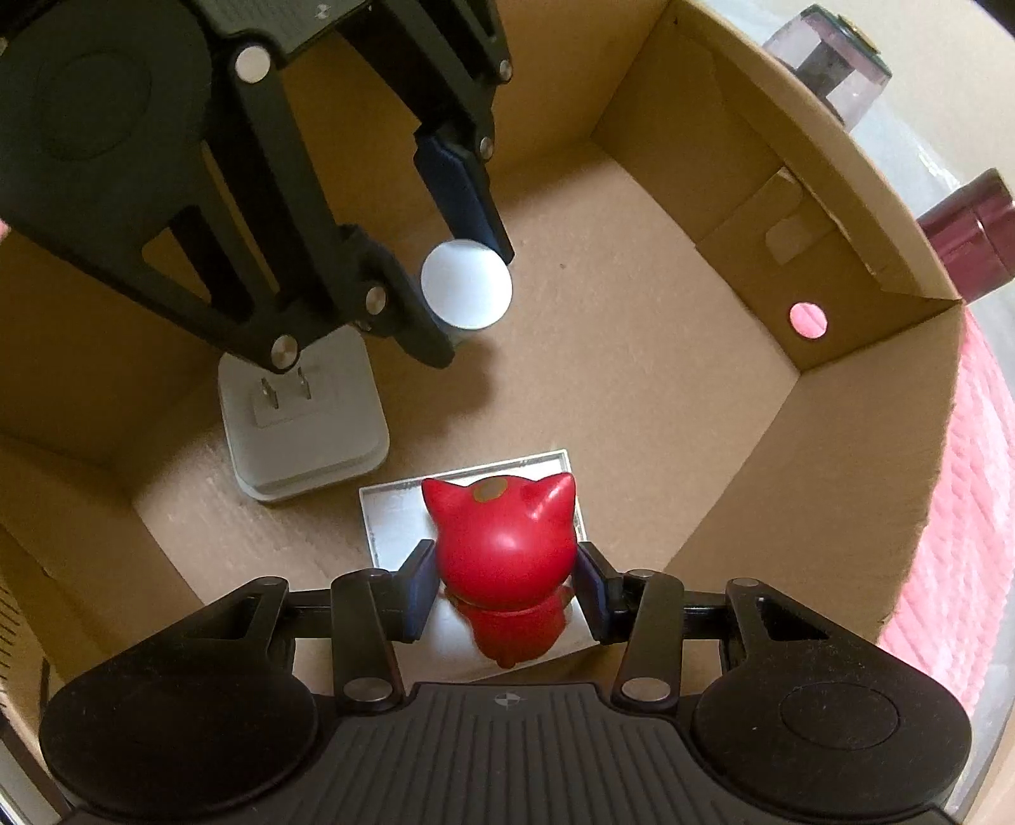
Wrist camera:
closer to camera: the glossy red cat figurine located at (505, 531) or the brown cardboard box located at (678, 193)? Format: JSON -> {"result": "glossy red cat figurine"}
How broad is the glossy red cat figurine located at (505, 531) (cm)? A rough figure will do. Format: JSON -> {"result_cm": 4}
